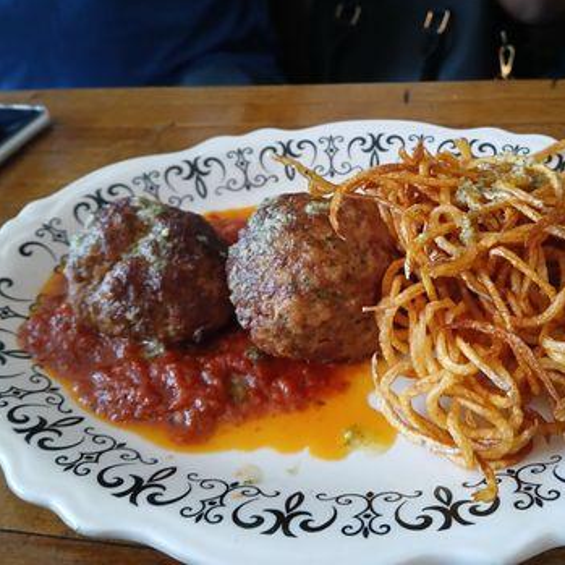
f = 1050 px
- Quick one: depth of the crispy shoestring potato?
- ~37.9 cm
- the depth at the sauce pool on plate?
- ~40.5 cm
- Say the depth of the browned meatball at pixel (x=310, y=277).
- ~38.9 cm
- How distant is the browned meatball at pixel (x=310, y=277) from the crispy shoestring potato at pixel (x=548, y=305)?
- ~8.8 cm
- Estimate depth: point (x=21, y=310).
- ~43.8 cm
